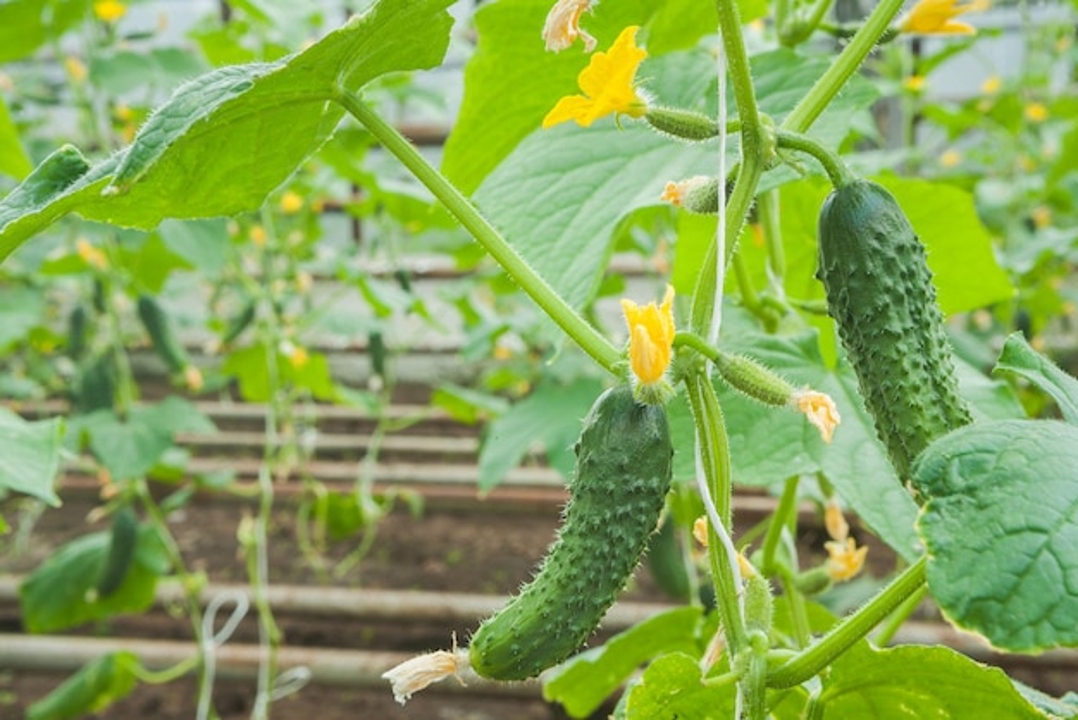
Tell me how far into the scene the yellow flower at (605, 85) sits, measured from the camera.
56.9 cm
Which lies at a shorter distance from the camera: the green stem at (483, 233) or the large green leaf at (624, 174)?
the green stem
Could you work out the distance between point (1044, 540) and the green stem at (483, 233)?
21.7 cm
